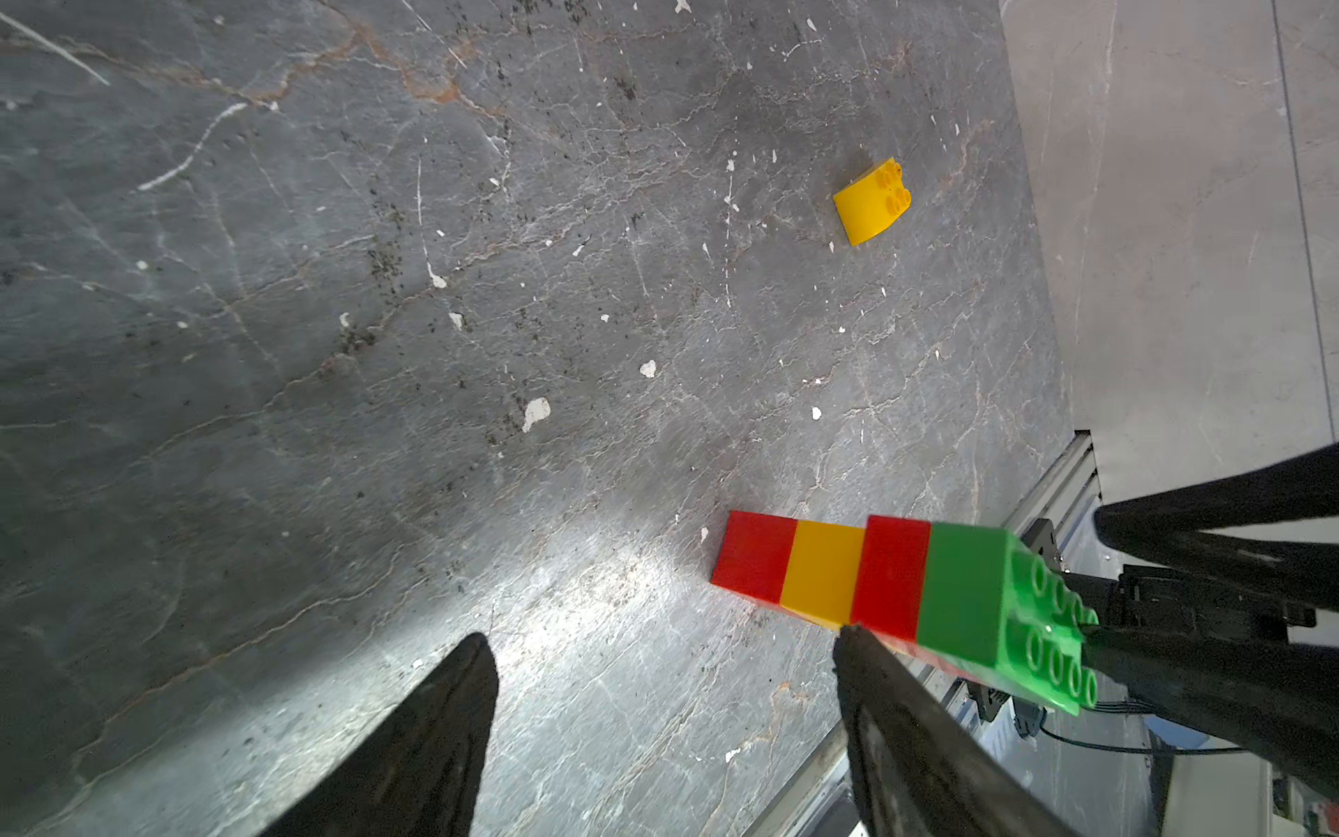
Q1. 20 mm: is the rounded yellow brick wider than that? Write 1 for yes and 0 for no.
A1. 1

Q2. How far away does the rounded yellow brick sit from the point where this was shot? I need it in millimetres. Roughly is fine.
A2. 278

